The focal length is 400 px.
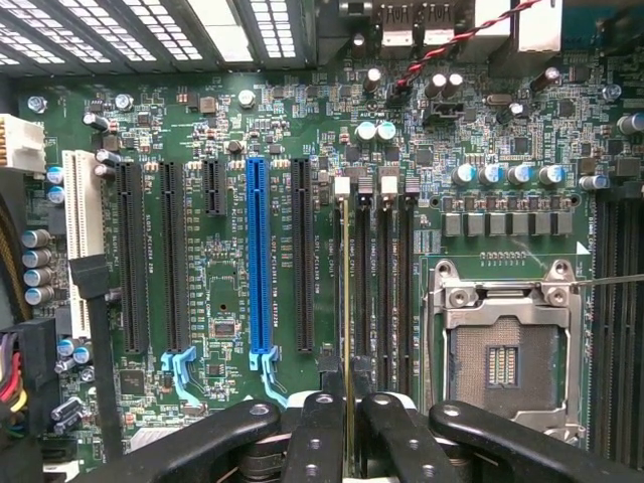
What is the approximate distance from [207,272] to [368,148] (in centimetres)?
9.8

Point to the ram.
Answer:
(347, 303)

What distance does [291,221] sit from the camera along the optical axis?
191mm

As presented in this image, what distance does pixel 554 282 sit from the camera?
189 mm

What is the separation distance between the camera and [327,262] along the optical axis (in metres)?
0.192

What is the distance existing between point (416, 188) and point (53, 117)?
0.574 feet

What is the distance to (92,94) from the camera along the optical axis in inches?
7.42

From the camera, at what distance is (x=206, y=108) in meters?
0.188

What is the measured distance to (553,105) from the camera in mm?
186

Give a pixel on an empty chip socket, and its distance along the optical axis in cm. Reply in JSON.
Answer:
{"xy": [502, 347], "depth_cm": 19.0}

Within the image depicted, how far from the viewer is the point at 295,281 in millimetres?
189

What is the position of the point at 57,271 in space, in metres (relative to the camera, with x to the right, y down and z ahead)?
(-0.130, 0.012, 0.194)

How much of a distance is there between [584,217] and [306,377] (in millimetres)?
155

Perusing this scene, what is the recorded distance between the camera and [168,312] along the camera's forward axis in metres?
0.191

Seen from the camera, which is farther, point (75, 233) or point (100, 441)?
point (100, 441)

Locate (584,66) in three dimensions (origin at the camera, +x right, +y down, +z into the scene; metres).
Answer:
(0.124, -0.085, 0.184)

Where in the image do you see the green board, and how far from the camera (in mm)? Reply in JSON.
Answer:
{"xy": [222, 333], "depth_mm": 195}

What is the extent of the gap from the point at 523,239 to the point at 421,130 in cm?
7.2
